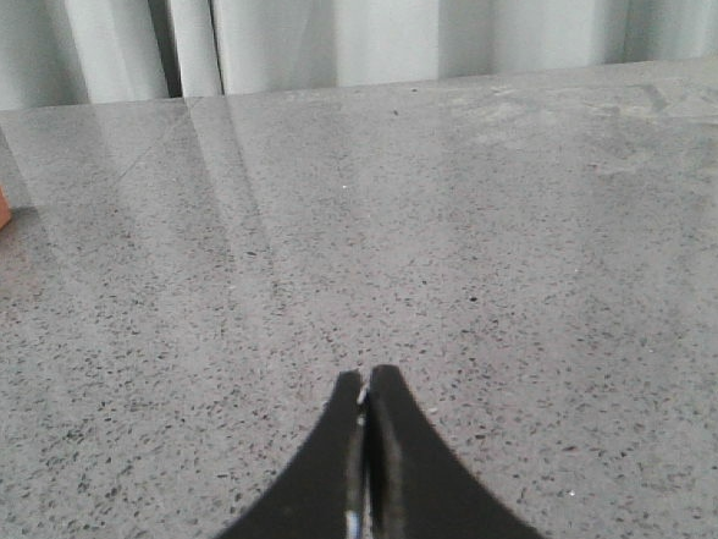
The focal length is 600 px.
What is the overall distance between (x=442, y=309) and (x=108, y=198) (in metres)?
0.269

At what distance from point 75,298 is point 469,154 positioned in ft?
0.911

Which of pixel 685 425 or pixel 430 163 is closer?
pixel 685 425

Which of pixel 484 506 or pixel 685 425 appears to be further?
pixel 685 425

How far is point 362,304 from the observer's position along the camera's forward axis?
0.279 meters

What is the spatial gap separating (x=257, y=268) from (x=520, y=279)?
134 millimetres

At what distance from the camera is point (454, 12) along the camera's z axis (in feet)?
1.999

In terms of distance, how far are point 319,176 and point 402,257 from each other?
0.135m

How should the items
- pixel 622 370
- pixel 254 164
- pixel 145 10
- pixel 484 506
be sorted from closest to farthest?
pixel 484 506
pixel 622 370
pixel 254 164
pixel 145 10

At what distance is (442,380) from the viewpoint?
0.230 m

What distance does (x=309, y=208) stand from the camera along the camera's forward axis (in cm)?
37.8

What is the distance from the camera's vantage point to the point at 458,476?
77mm

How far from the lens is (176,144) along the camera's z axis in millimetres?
512

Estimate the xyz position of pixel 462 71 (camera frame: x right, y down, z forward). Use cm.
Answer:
(11.2, -21.4, 64.4)

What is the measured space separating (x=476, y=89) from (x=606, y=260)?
13.49 inches

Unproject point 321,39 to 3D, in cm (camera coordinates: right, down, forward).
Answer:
(-3.9, -24.1, 62.7)

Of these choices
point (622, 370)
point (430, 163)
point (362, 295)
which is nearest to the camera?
point (622, 370)

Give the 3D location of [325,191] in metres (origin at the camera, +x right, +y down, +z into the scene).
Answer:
(-0.023, -0.052, 0.402)

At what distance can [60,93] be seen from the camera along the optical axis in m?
0.677

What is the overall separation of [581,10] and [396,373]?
2.008 feet

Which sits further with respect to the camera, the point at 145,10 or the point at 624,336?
the point at 145,10

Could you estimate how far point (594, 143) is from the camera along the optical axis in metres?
0.433

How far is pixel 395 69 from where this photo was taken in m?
0.637
